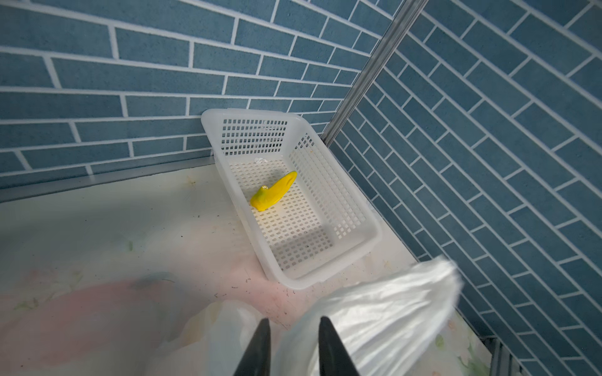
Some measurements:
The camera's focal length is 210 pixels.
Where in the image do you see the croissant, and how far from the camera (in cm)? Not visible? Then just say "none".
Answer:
none
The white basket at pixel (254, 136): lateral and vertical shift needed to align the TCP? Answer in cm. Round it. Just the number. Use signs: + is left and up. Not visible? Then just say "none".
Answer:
8, 0
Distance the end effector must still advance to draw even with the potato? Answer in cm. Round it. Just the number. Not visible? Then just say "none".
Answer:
none
